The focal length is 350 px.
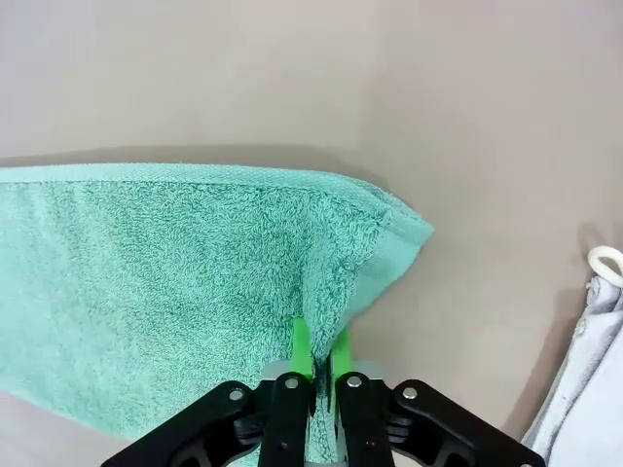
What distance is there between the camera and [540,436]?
0.153 meters

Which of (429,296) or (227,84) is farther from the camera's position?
(429,296)

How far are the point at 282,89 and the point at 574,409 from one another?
222 millimetres

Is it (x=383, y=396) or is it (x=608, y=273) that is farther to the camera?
(x=608, y=273)

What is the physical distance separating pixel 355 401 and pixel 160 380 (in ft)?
0.392

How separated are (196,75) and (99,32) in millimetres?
57

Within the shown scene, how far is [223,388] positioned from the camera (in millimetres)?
96

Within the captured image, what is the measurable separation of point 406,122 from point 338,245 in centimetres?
5.3

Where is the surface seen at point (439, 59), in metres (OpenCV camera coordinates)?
(0.047, -0.067, 0.115)

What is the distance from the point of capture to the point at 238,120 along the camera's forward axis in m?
0.128

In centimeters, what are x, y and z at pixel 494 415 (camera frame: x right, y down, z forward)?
(10.6, 10.3, 17.0)

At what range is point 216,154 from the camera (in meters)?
0.132

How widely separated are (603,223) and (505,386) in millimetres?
100

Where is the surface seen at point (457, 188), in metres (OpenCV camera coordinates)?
(0.056, -0.020, 0.130)

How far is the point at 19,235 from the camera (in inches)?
5.62

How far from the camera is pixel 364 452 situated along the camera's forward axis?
0.239 feet

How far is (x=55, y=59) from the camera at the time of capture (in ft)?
0.398

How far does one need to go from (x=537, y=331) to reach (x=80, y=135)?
0.787 ft

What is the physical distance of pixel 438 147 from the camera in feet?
0.412

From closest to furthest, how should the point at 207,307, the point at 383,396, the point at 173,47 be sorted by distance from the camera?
the point at 383,396, the point at 173,47, the point at 207,307

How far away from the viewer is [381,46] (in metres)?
0.115

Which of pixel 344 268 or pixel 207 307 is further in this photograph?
pixel 207 307

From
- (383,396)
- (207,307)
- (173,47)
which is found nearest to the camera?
(383,396)
